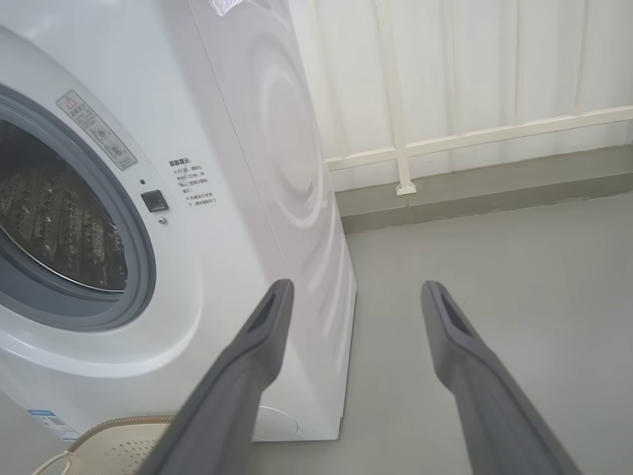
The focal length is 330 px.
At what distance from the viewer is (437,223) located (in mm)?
1121

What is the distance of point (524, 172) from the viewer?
113.6 cm

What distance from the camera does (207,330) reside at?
424 millimetres

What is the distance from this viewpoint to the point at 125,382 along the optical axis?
1.687 feet

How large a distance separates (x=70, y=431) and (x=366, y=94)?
122.3 cm

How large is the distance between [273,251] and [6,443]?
0.895 m

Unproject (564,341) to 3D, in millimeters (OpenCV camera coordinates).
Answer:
(489, 204, 576)

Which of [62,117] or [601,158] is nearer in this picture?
[62,117]

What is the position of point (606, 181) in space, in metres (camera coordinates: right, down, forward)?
(0.928, -0.183, 0.953)

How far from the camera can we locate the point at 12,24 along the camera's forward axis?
0.286m

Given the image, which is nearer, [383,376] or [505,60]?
[383,376]

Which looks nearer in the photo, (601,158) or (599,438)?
(599,438)

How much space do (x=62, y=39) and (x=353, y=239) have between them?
97.2 centimetres

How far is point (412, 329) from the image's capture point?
72.1 cm

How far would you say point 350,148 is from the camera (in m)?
1.267

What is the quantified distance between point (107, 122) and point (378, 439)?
579 mm

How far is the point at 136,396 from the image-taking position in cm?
53.0
